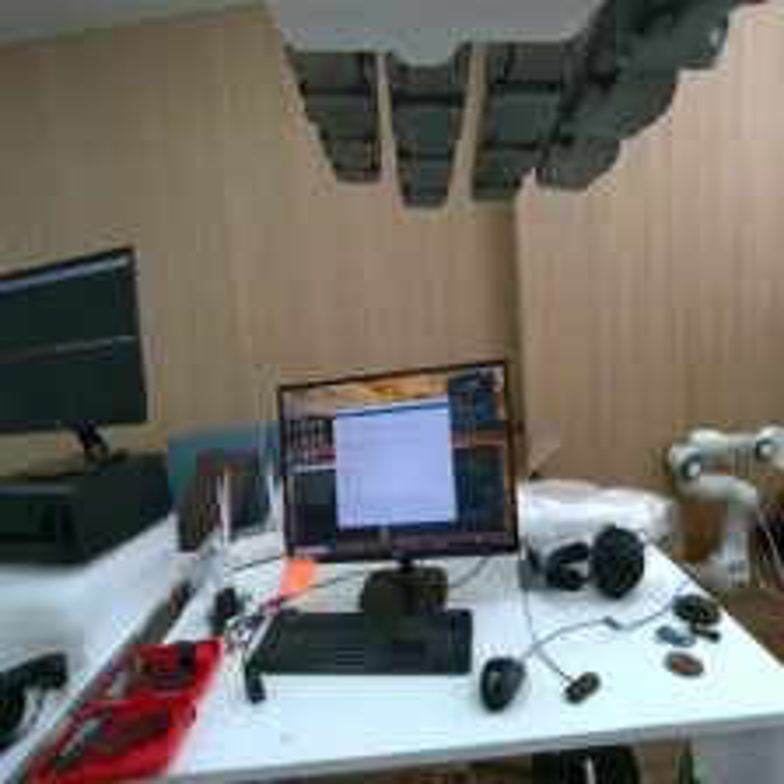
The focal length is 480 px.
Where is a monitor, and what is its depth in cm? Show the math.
Position in the image: (397, 460)
Opposite edges: (286, 483), (512, 463)
Apparent span = √((512 - 286)² + (483 - 463)²) = 227 px
Actual span ≈ 51.7 cm
Depth = focal length × actual span / apparent span = 480 × 51.7 / 227 = 109.3 cm
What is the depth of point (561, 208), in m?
2.39
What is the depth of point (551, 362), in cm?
241.9
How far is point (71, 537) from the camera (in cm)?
103.5
